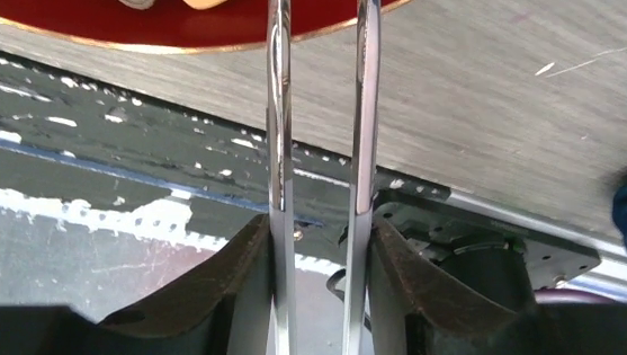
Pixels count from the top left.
What's the length of the vector from the surface at [41, 143] to the surface at [10, 186]? A rough figure will do.
Answer: 2 inches
For this image, is the surface at [62, 175] less than 7.2 inches away from the camera? True or false?
Answer: False
The surface at [233, 107] is how far from the surface at [553, 67]? A rough figure will do.
Answer: 6 inches
The surface at [495, 64] nearer to the lens than the surface at [41, 143]? True or false?
Answer: True
